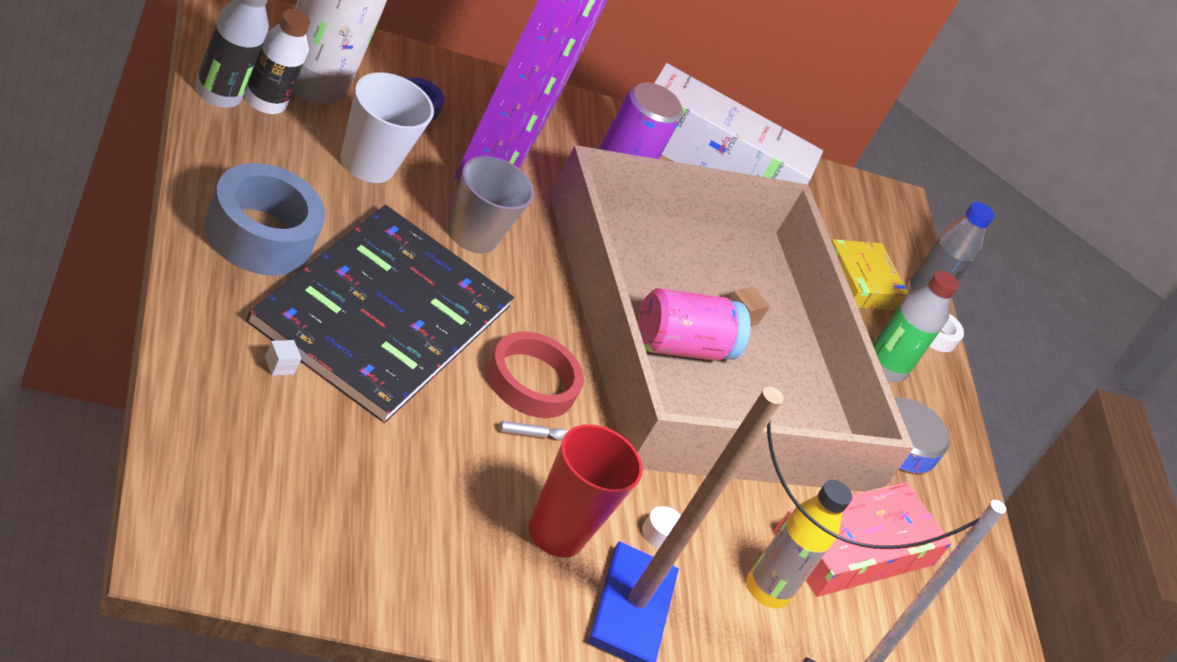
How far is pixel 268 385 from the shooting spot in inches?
81.36

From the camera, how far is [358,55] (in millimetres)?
2368

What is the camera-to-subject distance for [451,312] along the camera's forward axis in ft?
7.275

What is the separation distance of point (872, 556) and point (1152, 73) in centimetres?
251.0

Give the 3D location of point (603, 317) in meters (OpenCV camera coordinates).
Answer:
(0.016, -0.014, 2.276)

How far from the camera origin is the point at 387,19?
109.68 inches

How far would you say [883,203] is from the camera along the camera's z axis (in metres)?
2.693

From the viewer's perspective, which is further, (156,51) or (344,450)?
(156,51)

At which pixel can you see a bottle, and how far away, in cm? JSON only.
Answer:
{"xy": [279, 63], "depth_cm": 230.1}

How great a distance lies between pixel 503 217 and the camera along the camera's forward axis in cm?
227.7

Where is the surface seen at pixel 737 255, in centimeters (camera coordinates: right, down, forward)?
(17.0, -8.7, 249.6)

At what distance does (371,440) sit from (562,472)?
0.199 m

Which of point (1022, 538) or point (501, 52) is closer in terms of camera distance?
point (501, 52)

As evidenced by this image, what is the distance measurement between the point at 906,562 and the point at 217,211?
778mm

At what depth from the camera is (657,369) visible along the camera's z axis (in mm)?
2301

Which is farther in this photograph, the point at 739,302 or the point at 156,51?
the point at 156,51

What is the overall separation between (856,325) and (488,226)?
0.419 meters

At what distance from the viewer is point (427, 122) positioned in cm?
229.1
